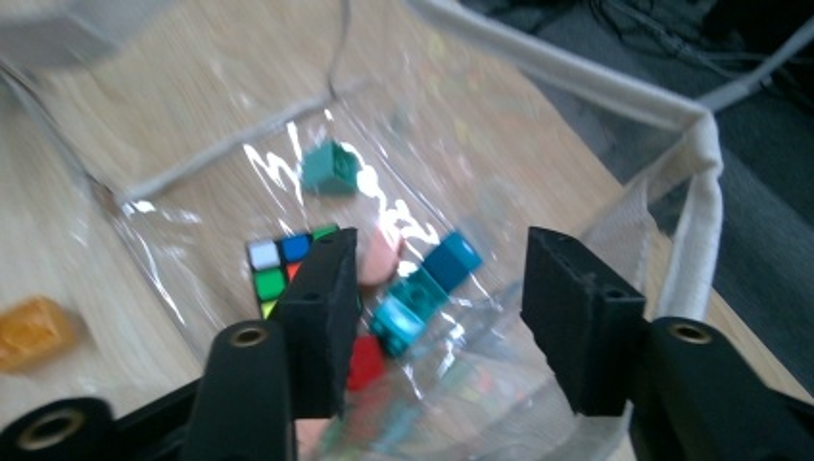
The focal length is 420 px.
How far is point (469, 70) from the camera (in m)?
0.413
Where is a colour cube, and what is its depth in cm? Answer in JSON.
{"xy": [279, 267], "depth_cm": 23.7}
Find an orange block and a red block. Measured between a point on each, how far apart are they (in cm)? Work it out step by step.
Orange block: pixel (33, 333), depth ≈ 23.5 cm
Red block: pixel (365, 362), depth ≈ 24.7 cm
Offset in the image plane ≈ 18.8 cm
Depth offset = 24.7 - 23.5 = 1.2 cm
Distance = √(offset in the image plane² + depth offset²) = √(18.8² + 1.2²) = 18.8 cm
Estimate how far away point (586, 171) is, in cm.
38.6
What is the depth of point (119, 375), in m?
0.251
